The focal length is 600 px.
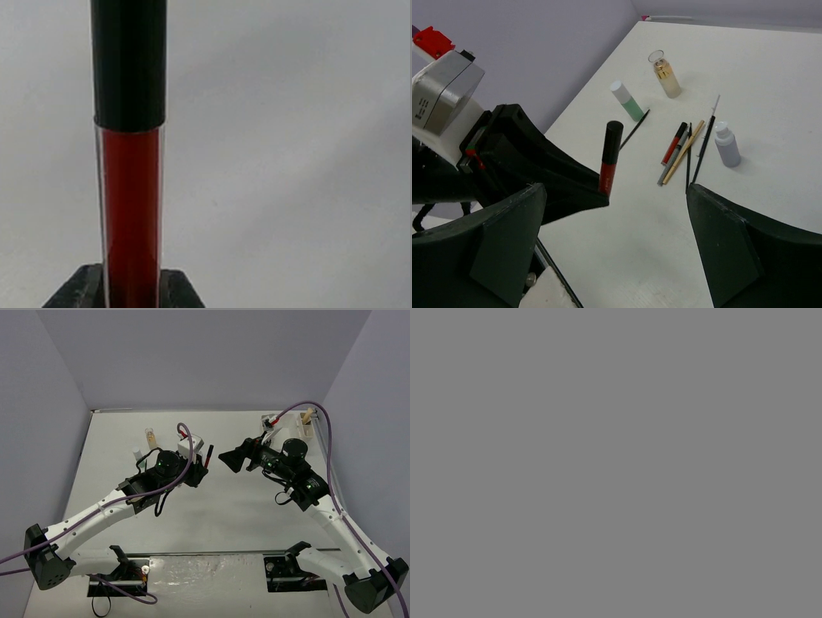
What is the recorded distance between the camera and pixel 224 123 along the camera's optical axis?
44.8cm

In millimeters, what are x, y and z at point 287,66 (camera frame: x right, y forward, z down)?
(63, 484, -67)

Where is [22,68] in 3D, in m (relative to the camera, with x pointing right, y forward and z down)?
(-0.128, 0.419, -0.060)

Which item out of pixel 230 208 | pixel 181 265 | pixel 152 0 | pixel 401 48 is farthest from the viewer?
pixel 401 48

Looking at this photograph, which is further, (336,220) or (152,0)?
(336,220)

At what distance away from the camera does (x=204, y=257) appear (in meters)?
0.40

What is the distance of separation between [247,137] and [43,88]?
0.15 m

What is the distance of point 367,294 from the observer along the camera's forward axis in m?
0.43

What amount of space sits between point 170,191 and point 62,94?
0.333 ft

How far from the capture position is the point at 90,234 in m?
0.39

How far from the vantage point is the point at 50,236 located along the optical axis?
1.246ft

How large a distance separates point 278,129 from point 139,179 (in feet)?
1.15

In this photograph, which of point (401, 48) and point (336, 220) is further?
point (401, 48)

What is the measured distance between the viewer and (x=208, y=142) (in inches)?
17.27

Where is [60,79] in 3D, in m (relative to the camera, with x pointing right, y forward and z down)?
(-0.102, 0.425, -0.052)

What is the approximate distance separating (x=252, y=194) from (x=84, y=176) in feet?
0.39

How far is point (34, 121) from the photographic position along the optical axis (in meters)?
0.41

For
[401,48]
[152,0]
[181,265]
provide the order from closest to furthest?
[152,0] < [181,265] < [401,48]

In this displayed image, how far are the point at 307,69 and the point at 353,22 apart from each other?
68 mm

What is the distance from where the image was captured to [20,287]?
362 mm

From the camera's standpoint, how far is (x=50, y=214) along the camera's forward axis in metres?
0.39

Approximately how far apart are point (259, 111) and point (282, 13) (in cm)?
9.4

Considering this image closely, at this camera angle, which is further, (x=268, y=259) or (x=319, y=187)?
(x=319, y=187)
